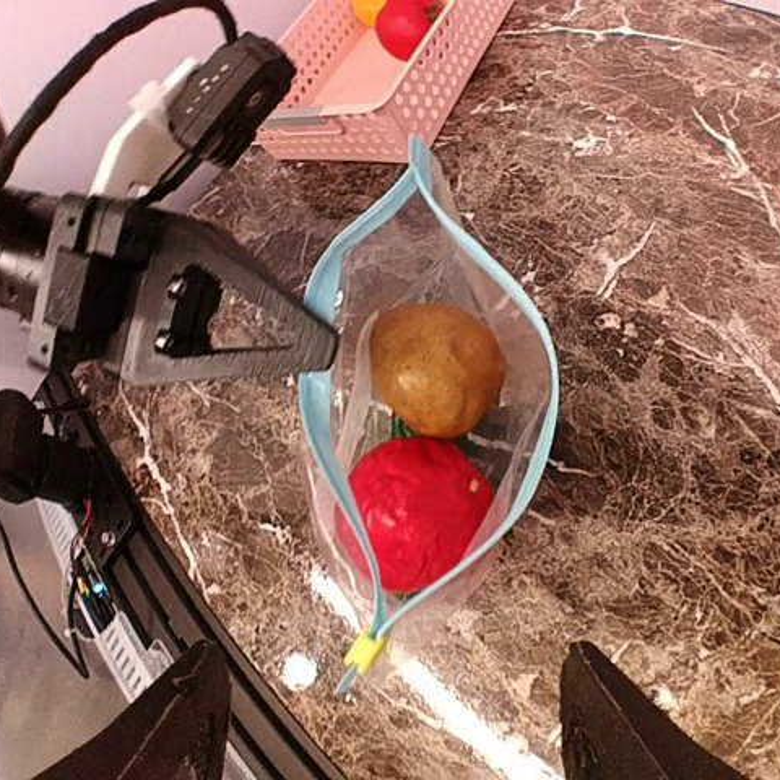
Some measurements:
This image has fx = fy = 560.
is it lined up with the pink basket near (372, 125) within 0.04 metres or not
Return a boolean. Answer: false
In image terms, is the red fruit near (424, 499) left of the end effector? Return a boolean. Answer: false
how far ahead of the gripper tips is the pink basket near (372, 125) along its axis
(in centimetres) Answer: The pink basket near (372, 125) is 40.6 centimetres ahead.
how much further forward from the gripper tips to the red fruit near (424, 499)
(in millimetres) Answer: About 125 millimetres, forward only.
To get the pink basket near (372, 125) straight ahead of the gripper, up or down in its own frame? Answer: The gripper should go up.
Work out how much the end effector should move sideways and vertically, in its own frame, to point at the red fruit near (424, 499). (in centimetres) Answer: It's 1.2 centimetres right and 5.2 centimetres down.
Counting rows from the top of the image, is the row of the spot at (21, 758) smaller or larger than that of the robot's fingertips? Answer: The row number is larger for the spot at (21, 758).
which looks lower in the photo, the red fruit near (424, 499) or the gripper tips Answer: The gripper tips are lower in the photo.
